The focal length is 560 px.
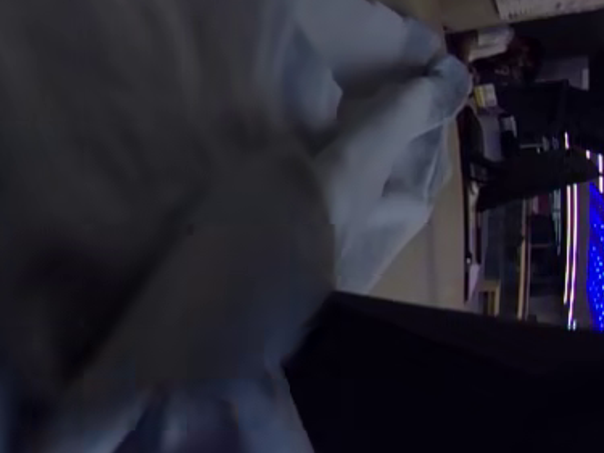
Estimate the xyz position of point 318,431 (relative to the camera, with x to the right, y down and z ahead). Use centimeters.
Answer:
(0.5, 3.6, 9.4)

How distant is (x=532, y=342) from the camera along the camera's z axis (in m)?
0.065

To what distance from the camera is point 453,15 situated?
185.1 centimetres

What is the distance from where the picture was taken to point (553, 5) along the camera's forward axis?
5.710 ft

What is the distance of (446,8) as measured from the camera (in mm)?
1705

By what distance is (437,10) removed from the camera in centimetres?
83.5

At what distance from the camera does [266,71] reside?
0.185m

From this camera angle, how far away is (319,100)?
0.223 metres

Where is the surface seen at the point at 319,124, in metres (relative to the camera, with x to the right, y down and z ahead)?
(0.008, -0.040, 0.224)

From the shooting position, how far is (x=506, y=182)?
146.0 cm

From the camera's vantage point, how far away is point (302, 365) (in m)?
0.100

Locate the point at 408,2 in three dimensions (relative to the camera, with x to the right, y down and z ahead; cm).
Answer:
(13.7, -24.7, 60.5)
